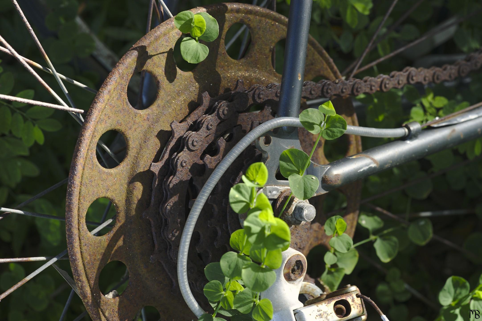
Say the depth of the green leafy plant at (267, 229).
a: 552 mm b: 319 mm
b
From the camera, how far is the plant stem at (377, 235)?
a: 251 mm b: 502 mm
b
How far away does the point at (393, 156) sit from the point where this was shot?
a: 422 mm b: 729 mm
a
